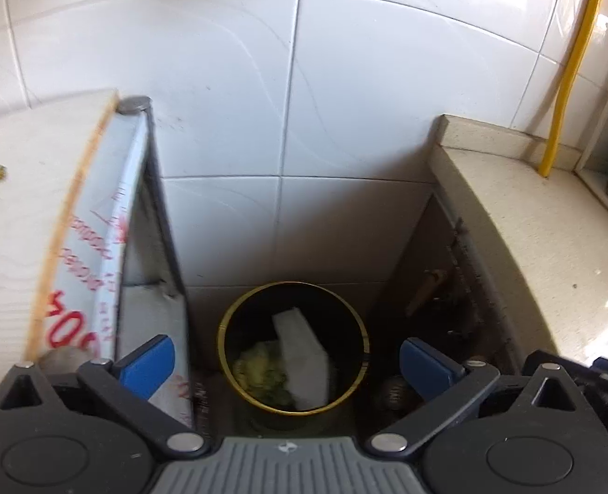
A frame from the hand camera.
Give the depth of point <1, 136> relative to the camera. In mm, please. Number only.
Answer: 261
Do you see a black trash bin anywhere?
Answer: yes
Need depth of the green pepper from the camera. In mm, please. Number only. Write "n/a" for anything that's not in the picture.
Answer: n/a
At which pixel can you see a white paper scrap, and how far away, in mm? Write "n/a" for anything that's not in the picture.
Answer: <302, 355>, 639 millimeters
